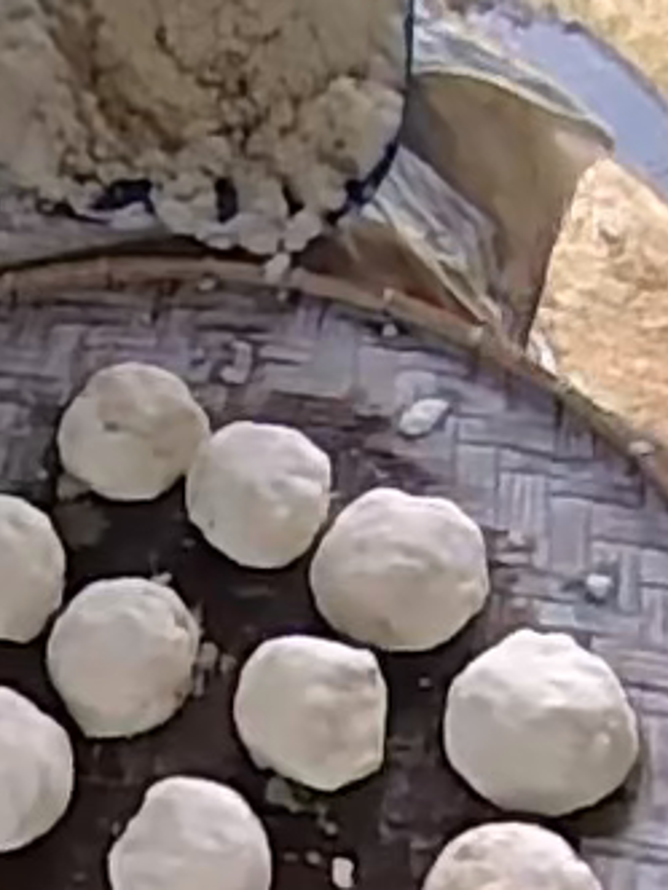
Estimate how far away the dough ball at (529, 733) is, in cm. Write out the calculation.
Edge pixels: (442, 721), (638, 721)
Real span ≈ 9.8 cm
Span in the image = 638 − 442 = 196 px
Focal length ≈ 1630 px
Distance from the camera = focal length × real span ÷ span in the image = 1630 × 9.8 ÷ 196 = 81.5 cm
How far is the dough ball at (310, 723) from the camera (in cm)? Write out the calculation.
Edge pixels: (310, 636), (310, 788)
Real span ≈ 7.7 cm
Span in the image = 788 − 636 = 152 px
Distance from the camera = focal length × real span ÷ span in the image = 1630 × 7.7 ÷ 152 = 82.6 cm
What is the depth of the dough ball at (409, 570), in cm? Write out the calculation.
Edge pixels: (308, 571), (489, 571)
Real span ≈ 9.7 cm
Span in the image = 489 − 308 = 181 px
Distance from the camera = focal length × real span ÷ span in the image = 1630 × 9.7 ÷ 181 = 87.4 cm
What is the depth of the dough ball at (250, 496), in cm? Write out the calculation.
Edge pixels: (184, 495), (331, 495)
Real span ≈ 8.2 cm
Span in the image = 331 − 184 = 147 px
Distance from the camera = focal length × real span ÷ span in the image = 1630 × 8.2 ÷ 147 = 90.9 cm
